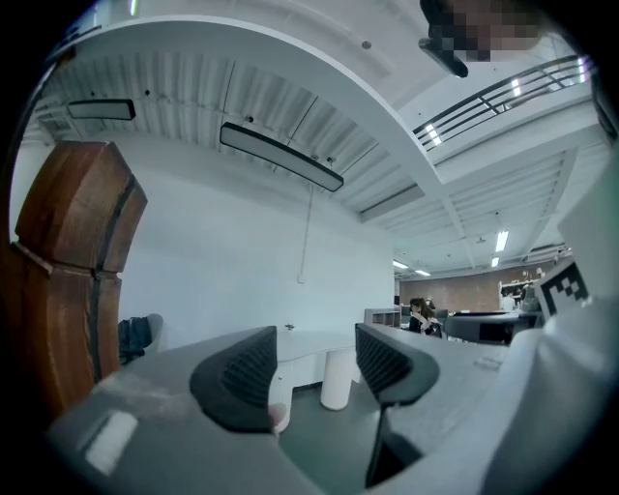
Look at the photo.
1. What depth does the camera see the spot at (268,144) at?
95.4 cm
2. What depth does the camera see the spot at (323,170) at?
118.4 cm
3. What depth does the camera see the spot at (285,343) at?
101.5 cm
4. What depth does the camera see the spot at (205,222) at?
117.3 cm
